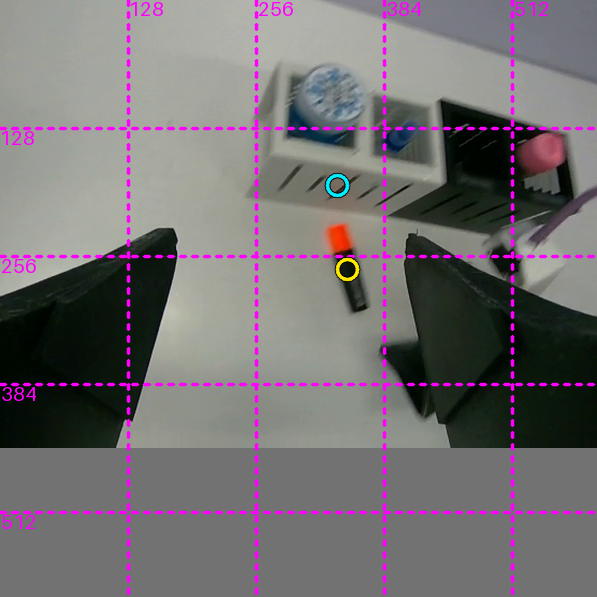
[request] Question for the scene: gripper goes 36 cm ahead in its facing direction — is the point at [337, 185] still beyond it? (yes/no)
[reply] no
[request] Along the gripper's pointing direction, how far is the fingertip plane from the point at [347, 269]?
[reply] Something like 16.7 cm.
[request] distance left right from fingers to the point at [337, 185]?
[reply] 3.9 cm to the right, roughly.
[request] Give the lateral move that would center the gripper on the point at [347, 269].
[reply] Close to 5.5 cm to the right.
